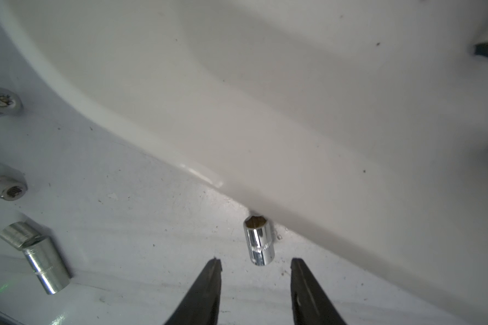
How far ahead of the fingertips, in the direction they point, is the short socket @ column 256, row 225?
(1) 2.7 centimetres
(2) 4.5 centimetres
(1) 2.7 centimetres
The short socket @ column 256, row 225, left or right of the fingertips, and how much?
0.1 centimetres left
vertical offset of the short socket @ column 256, row 225 from the tool axis in the tool frame?
0.3 centimetres up
